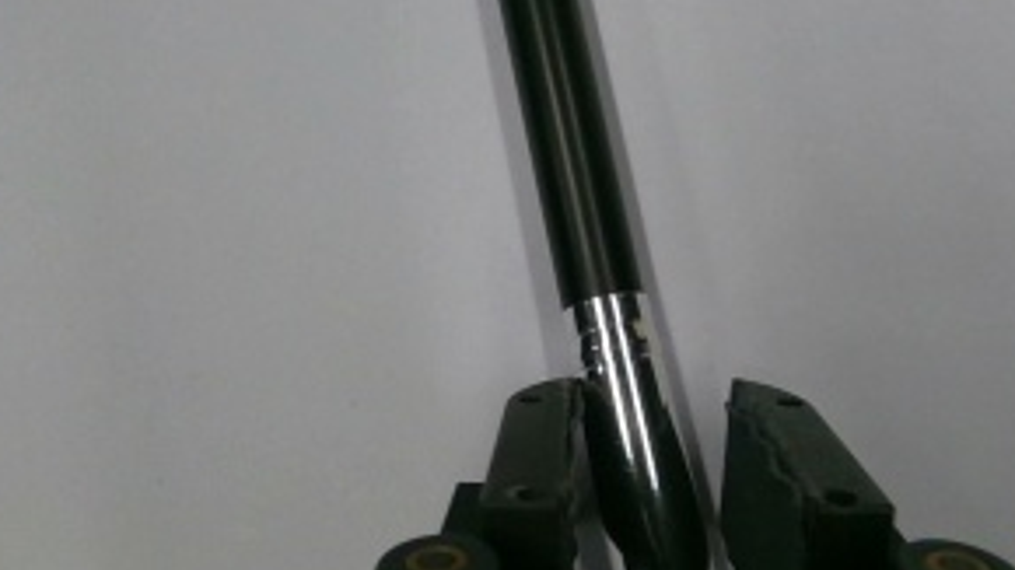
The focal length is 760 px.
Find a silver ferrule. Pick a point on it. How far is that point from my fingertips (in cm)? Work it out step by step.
Where the fingertips would meet: at (636, 428), depth ≈ 11.2 cm
Silver ferrule: at (635, 452), depth ≈ 9.1 cm
Forward = object depth - fingertip depth = 9.1 - 11.2 = -2.1 cm
Right of the fingertips ≈ -0.2 cm
Down from the fingertips ≈ 0.2 cm
Distance = √(forward² + right² + down²) = √((-2.1)² + (-0.2)² + 0.2²) = 2.1 cm
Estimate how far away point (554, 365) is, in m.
0.11
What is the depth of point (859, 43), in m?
0.12
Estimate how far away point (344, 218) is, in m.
0.12
